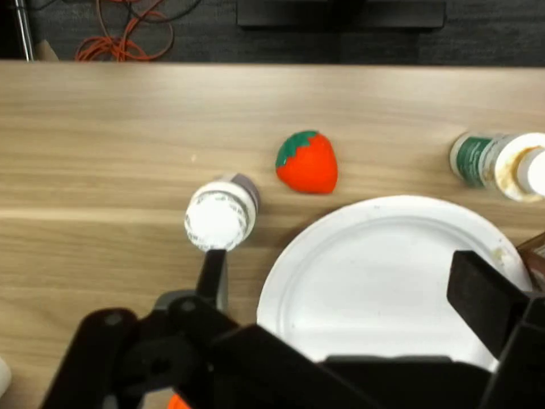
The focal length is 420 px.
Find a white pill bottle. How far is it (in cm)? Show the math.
Pixel: (520, 165)
Endpoints: (514, 133), (514, 199)
Size in the image = 199 - 133 = 66 px
Physical size: about 4.0 cm
Depth = focal length * physical size / size in the image = 420 * 4.0 / 66 = 25.5 cm
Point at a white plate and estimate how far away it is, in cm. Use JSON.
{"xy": [353, 301], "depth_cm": 35.1}
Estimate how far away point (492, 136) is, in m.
0.278
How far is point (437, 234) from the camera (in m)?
0.327
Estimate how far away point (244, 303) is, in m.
0.360
